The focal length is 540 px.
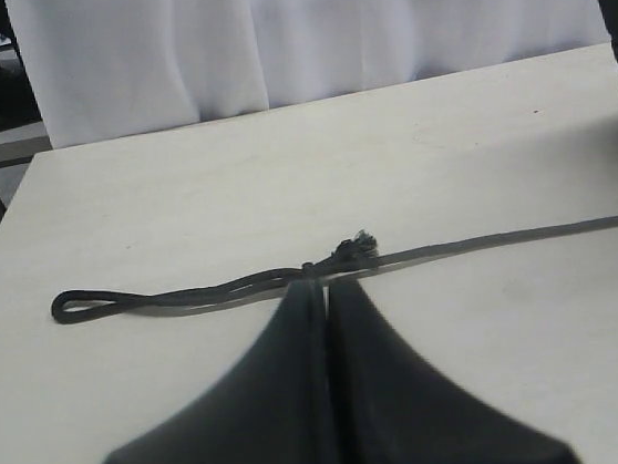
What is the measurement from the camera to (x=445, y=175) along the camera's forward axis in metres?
0.50

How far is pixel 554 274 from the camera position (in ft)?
1.25

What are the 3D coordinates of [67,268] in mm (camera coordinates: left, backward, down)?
(201, -465, 30)

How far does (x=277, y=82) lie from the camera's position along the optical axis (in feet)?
2.19

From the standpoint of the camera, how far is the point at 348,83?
684 mm

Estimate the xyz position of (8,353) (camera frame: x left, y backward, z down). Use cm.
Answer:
(20.8, -39.3, 8.4)

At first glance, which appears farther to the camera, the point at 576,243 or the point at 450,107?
the point at 450,107

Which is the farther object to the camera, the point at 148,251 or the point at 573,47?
the point at 573,47

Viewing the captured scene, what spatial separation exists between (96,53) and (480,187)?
436mm

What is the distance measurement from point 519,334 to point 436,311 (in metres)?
0.05

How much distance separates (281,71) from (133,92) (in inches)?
6.95

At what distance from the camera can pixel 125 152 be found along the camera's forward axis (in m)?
0.63

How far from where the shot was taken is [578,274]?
378mm

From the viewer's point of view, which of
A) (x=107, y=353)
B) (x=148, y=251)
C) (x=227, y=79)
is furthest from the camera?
(x=227, y=79)

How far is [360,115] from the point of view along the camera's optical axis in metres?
0.63

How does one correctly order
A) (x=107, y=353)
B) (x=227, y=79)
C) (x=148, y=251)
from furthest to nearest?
(x=227, y=79) → (x=148, y=251) → (x=107, y=353)

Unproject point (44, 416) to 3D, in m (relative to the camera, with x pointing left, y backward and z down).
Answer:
(0.159, -0.344, 0.111)

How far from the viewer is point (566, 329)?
1.118 ft

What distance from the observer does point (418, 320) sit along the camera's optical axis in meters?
0.36

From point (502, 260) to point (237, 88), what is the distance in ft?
1.30

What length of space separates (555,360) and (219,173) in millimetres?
363

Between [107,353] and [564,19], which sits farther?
[564,19]

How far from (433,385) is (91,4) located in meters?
0.61
